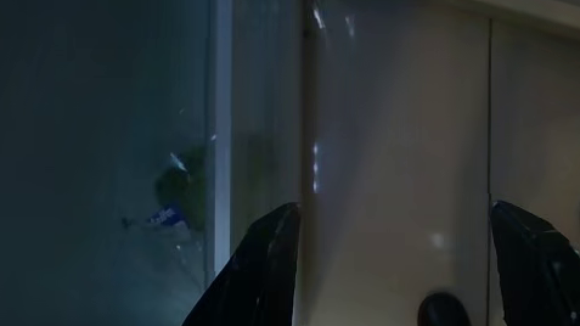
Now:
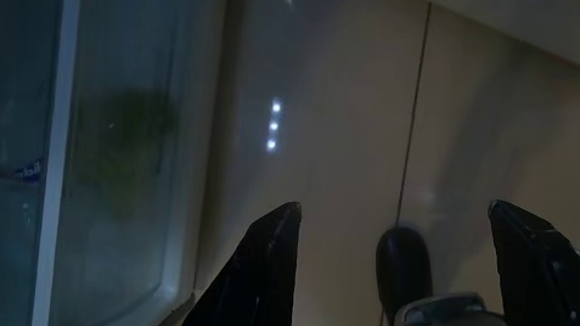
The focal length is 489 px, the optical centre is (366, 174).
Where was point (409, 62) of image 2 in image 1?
[477, 81]
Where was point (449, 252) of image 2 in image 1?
hidden
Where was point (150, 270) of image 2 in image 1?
hidden
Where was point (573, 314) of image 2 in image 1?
on the gripper
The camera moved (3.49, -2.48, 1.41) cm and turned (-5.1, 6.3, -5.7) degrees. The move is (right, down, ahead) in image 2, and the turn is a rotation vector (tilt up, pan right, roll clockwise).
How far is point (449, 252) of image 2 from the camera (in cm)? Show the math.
Match in image 1: hidden, so can't triangulate
Depth ≈ 66.5 cm
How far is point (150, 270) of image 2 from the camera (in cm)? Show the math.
Match in image 1: hidden, so can't triangulate
Depth ≈ 55.7 cm
